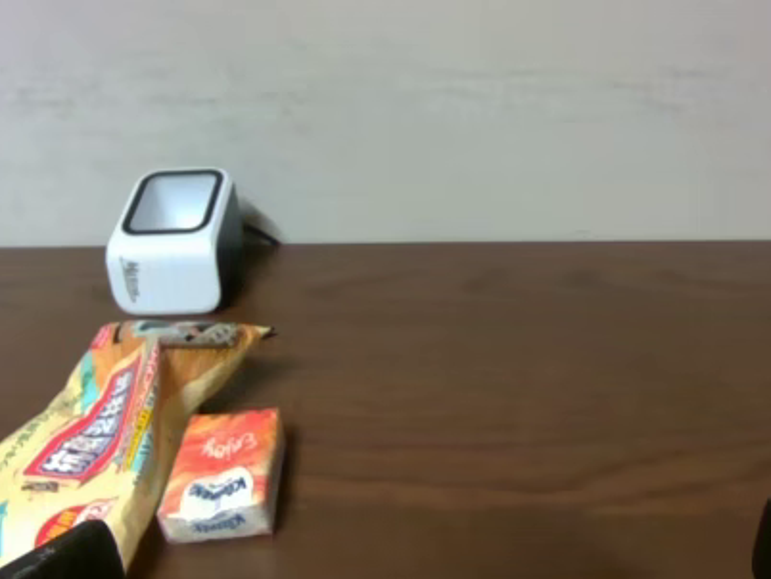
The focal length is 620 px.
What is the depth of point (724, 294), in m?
0.498
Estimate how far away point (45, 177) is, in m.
0.604
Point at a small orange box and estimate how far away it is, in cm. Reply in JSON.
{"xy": [219, 505], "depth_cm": 28.8}
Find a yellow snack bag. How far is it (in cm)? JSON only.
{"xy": [77, 468], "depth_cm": 30.1}
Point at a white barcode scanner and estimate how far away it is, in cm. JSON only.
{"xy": [175, 240], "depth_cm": 47.6}
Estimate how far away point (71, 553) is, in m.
0.083
